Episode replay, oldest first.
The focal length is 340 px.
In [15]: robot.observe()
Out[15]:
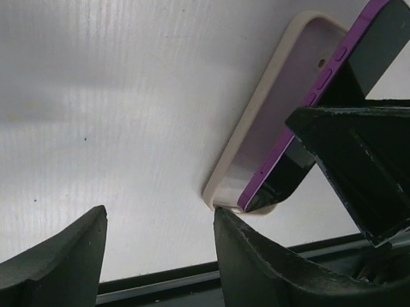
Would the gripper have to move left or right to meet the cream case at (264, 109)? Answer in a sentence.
I'd say right.
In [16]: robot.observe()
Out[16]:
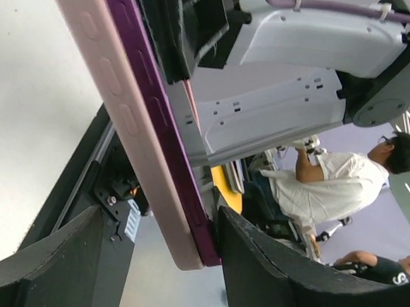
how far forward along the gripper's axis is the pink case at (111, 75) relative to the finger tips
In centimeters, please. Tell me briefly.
Estimated 0.6 centimetres.
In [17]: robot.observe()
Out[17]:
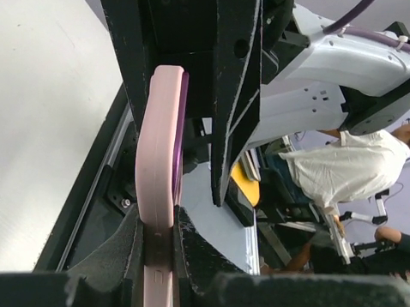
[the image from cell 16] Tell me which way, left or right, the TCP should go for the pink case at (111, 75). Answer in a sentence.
I'm going with left.
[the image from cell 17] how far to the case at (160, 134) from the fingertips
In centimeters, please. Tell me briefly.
About 4.9 centimetres from the case at (160, 134).
